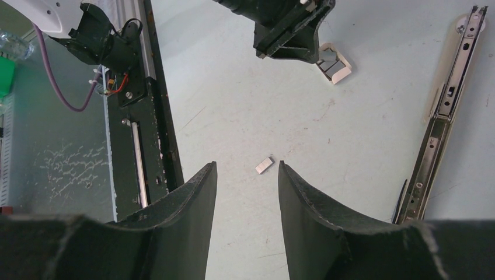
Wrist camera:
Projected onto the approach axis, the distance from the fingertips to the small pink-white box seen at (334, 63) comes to 9.3 in.
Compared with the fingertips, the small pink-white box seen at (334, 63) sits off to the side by 4.9 in right.
